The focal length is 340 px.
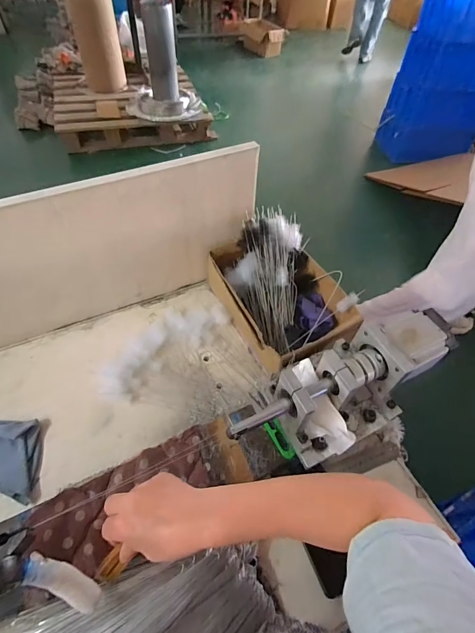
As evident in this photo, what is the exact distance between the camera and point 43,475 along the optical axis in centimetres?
51.0

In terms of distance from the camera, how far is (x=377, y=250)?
7.028ft

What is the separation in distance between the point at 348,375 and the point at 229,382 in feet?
0.797

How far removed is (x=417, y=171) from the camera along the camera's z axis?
6.947 feet

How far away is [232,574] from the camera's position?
0.418m

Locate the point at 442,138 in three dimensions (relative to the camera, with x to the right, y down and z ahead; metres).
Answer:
(1.316, -1.141, 2.177)

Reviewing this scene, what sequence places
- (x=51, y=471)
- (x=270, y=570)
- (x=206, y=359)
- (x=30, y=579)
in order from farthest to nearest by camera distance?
(x=206, y=359) → (x=51, y=471) → (x=270, y=570) → (x=30, y=579)

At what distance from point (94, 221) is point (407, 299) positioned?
1085mm

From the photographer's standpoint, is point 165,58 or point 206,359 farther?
point 165,58

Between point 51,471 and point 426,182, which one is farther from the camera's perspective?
point 426,182

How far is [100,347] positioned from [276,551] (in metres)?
0.436

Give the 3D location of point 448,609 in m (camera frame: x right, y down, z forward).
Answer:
(0.136, 0.189, 0.219)

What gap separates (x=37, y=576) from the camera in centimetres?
34.4

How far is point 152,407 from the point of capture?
58.4cm

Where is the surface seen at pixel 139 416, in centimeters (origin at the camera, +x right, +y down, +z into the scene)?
(-16.6, 16.9, 57.3)

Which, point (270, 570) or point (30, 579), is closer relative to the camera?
point (30, 579)

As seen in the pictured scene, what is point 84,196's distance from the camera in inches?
20.29

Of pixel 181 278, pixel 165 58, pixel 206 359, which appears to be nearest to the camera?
pixel 206 359

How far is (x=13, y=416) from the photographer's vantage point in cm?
56.5

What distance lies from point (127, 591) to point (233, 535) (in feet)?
0.633

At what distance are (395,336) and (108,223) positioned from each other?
19.03 inches

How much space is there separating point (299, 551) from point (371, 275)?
190.7 centimetres

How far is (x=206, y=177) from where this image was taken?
57.5 cm
